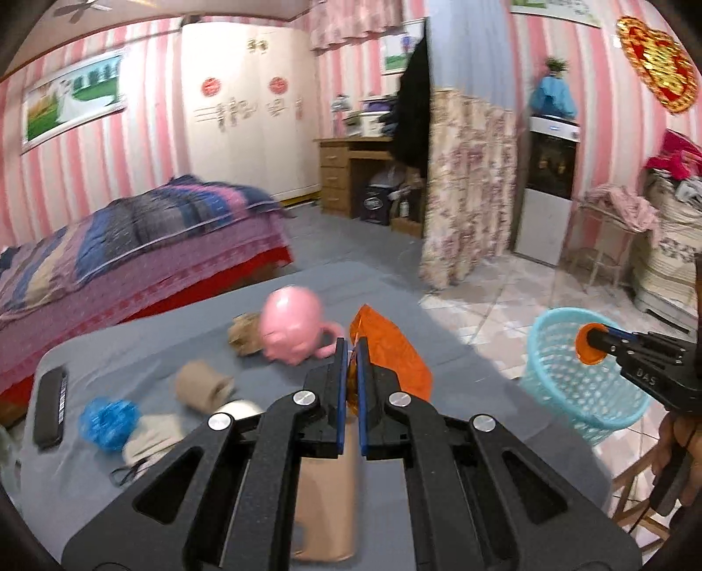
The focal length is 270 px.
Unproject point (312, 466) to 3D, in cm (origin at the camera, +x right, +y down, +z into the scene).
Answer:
(-3.4, 16.7, 19.9)

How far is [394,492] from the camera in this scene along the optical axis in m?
0.177

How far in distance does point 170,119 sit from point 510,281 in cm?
336.2

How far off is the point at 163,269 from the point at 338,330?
941 mm

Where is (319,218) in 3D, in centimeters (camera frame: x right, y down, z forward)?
(-29.6, -57.2, 248.1)

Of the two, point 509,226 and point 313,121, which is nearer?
point 509,226

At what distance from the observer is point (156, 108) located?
184.6cm

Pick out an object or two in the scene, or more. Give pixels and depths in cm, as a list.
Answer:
- basket [548,351]: 38.7 cm
- pink mug [290,325]: 29.2 cm
- orange wrapper [391,351]: 13.1 cm

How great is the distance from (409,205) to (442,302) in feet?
3.381

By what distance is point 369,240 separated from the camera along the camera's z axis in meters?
1.962

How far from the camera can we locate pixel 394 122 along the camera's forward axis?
5.618ft

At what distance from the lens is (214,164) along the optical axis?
211.7 centimetres

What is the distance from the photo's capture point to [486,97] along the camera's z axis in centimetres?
95.3

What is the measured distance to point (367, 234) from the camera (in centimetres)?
206.4

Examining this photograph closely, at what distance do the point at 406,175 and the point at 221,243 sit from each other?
1.441 metres

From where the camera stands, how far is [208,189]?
4.006 ft

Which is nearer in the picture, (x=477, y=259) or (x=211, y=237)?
(x=211, y=237)

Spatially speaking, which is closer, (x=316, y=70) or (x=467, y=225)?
(x=467, y=225)
